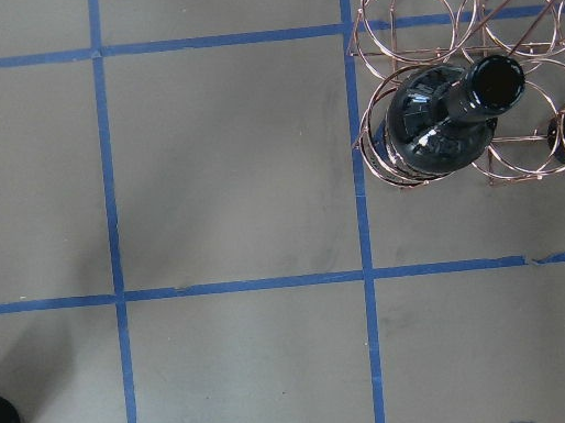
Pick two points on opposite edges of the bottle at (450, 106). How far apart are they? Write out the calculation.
True size ≈ 6.7 cm
Edges: (407, 78), (493, 135)
Size in pixels = √((493 - 407)² + (135 - 78)²) = 103 px
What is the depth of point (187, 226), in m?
0.50
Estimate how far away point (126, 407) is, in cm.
50.3
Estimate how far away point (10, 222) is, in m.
0.50
